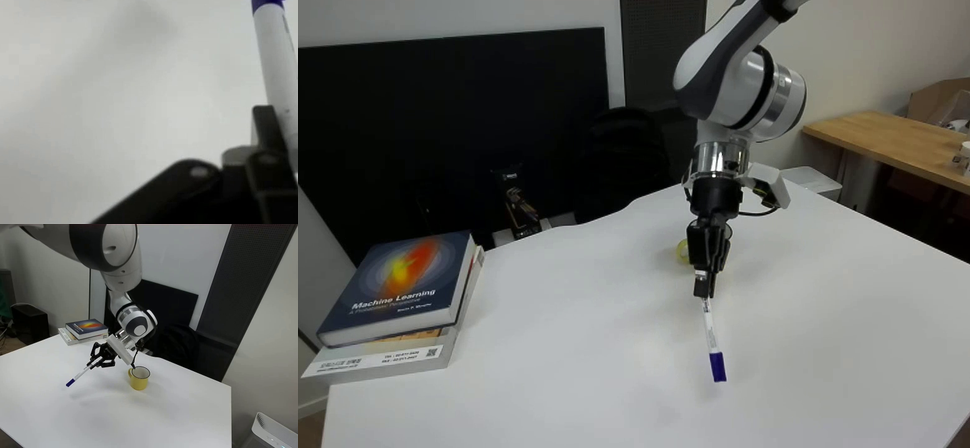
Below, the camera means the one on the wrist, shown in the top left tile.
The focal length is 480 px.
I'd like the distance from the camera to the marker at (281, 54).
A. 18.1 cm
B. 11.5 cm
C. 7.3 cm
A
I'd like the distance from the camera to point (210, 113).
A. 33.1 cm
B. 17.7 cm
A
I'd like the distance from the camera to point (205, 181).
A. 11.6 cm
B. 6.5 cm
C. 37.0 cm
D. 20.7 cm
A
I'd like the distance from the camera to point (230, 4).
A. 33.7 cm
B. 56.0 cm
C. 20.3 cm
A
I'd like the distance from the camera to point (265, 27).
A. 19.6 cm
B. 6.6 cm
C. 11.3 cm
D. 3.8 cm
A
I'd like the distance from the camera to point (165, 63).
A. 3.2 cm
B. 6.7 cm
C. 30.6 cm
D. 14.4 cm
C
